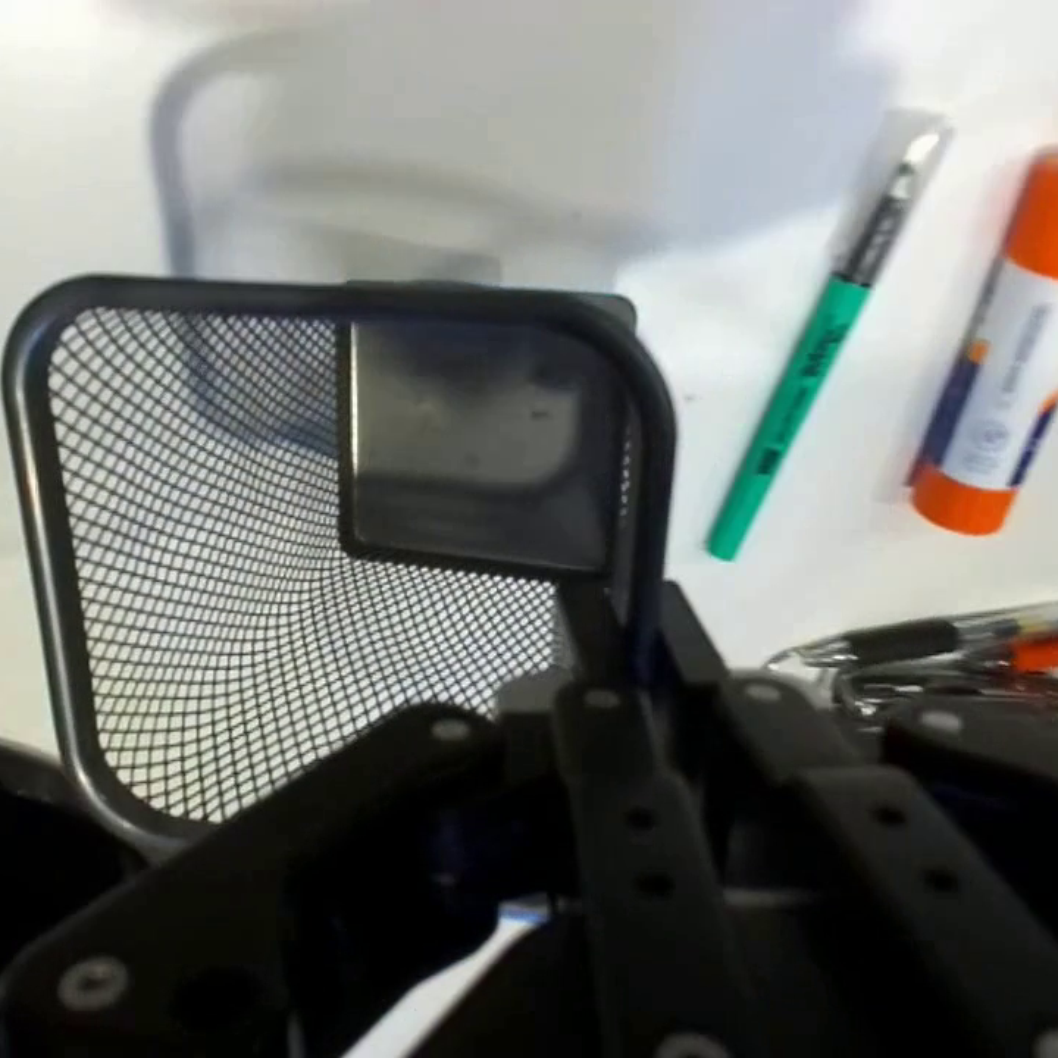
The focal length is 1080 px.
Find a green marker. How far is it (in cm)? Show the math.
Position in the image: (845, 296)
Opposite edges: (714, 556), (926, 132)
Apparent size = √((926 − 714)² + (556 − 132)²) = 474 px
True size ≈ 13.0 cm
Depth = focal length × true size / apparent size = 1080 × 13.0 / 474 = 29.6 cm
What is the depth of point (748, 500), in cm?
32.5
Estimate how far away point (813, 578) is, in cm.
35.7
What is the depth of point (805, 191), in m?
0.28
